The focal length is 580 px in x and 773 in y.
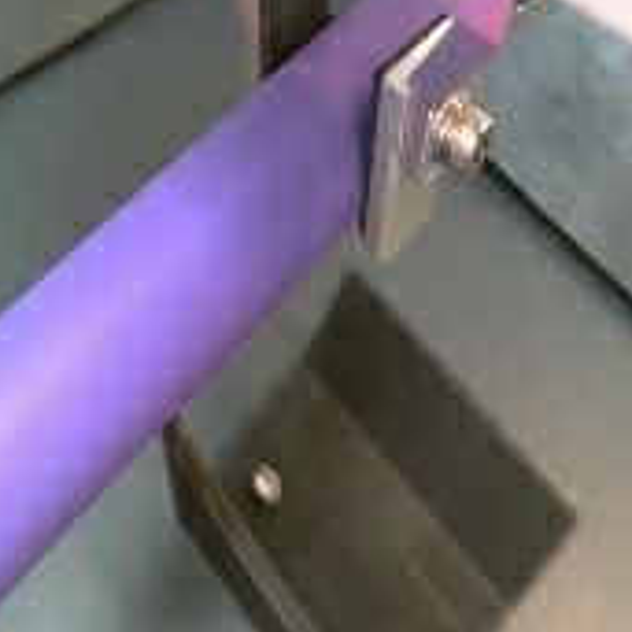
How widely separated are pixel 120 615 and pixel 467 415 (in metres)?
0.151

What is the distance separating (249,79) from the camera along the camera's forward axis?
34.9 cm

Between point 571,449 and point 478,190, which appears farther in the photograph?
point 478,190

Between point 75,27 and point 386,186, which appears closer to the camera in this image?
point 386,186

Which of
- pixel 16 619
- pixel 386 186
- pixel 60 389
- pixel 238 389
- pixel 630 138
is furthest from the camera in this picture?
pixel 630 138

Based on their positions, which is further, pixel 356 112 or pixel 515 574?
pixel 515 574

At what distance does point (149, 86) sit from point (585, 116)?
24.7cm

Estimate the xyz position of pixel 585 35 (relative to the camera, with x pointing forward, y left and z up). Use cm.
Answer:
(31.2, -14.7, 11.5)

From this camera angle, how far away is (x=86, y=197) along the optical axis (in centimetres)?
29.9

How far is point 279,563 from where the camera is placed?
235 millimetres

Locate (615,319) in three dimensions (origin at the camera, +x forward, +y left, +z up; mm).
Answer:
(314, -161, -1)

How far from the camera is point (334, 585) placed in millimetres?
235

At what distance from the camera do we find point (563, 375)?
296 mm

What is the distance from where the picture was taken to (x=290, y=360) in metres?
0.279

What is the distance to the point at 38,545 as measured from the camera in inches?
4.55

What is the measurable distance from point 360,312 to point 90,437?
15.8cm

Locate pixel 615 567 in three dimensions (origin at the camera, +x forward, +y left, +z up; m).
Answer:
(0.261, -0.132, -0.083)

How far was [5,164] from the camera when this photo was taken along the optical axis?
30.0 centimetres

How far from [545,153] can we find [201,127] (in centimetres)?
19.5

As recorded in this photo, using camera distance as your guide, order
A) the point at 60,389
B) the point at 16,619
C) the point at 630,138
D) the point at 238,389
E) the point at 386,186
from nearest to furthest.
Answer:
the point at 60,389 → the point at 386,186 → the point at 16,619 → the point at 238,389 → the point at 630,138

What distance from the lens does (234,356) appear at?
276mm

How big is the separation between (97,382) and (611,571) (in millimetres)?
239

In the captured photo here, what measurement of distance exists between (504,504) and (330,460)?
0.073 metres
